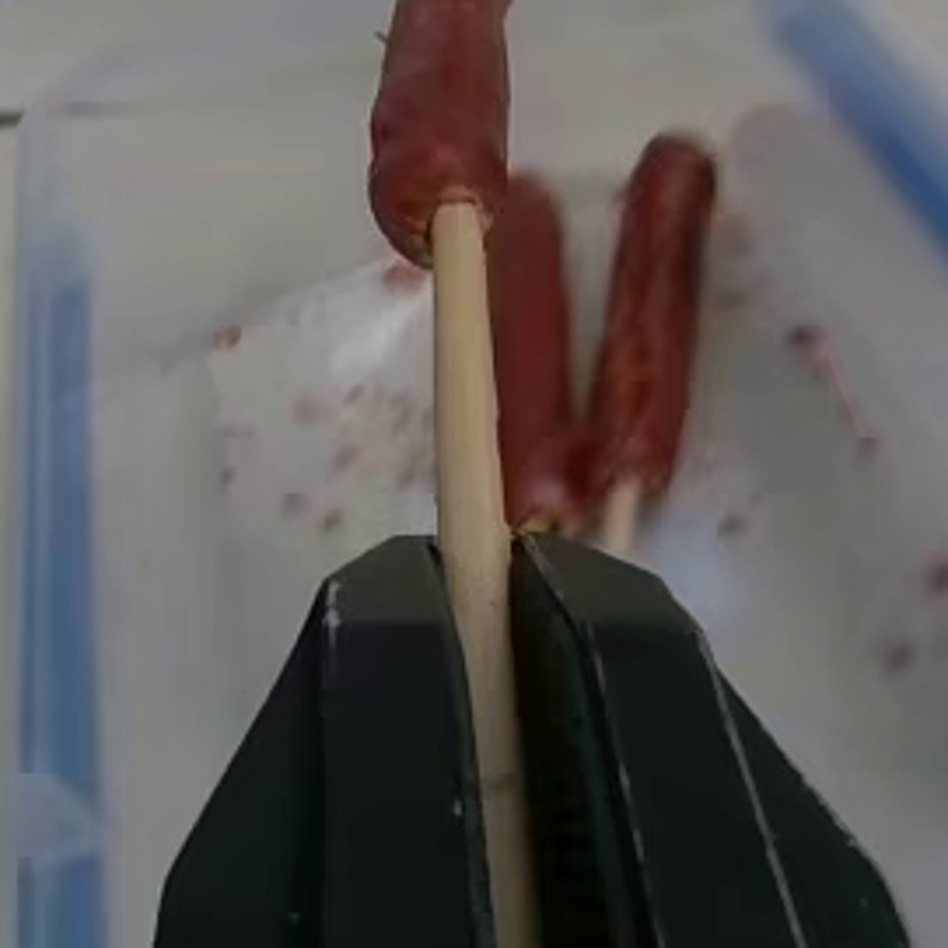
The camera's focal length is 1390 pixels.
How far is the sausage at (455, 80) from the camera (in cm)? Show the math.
Real size ≈ 1.4 cm
Endpoints: (381, 74), (510, 85)
Size in the image = √((510 - 381)² + (85 - 74)²) = 129 px
Distance from the camera = focal length · real size / size in the image = 1390 · 1.4 / 129 = 15.1 cm
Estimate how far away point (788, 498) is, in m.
0.24
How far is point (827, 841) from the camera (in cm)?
6.7
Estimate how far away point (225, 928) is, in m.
0.06
